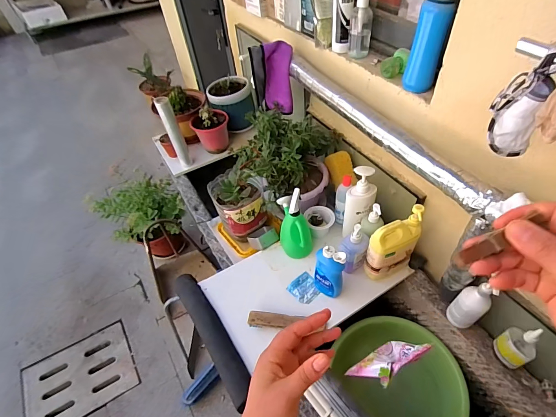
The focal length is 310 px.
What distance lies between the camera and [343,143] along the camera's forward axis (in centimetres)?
109.8

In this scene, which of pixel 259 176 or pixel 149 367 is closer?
pixel 259 176

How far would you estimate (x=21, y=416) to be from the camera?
4.342ft

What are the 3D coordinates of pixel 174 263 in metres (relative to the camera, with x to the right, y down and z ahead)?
(-0.554, 0.308, 1.763)

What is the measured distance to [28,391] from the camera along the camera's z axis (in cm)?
137.2

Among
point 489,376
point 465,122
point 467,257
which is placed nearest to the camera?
point 467,257

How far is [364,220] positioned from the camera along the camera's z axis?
0.953 metres

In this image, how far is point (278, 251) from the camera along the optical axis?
3.432 feet

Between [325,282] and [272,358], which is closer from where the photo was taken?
[272,358]

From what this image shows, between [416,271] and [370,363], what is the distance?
74.2 centimetres

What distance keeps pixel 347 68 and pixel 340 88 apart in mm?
68

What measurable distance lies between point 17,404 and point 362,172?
5.440 feet

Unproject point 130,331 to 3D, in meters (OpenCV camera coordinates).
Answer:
(-0.715, 0.613, 1.580)

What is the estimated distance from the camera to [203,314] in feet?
2.854

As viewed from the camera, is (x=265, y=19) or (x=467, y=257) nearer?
(x=467, y=257)

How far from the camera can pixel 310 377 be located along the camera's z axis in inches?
11.77

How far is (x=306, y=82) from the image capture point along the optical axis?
1.045m

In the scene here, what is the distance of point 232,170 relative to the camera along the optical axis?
1.112 metres

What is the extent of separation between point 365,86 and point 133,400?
1498 mm

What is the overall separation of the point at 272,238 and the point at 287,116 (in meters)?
0.474

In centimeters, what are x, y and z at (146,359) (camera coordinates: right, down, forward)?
(-60.1, 70.6, 147.1)

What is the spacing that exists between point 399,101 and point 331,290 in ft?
1.798

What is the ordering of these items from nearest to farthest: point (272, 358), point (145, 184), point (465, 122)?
point (272, 358) → point (465, 122) → point (145, 184)
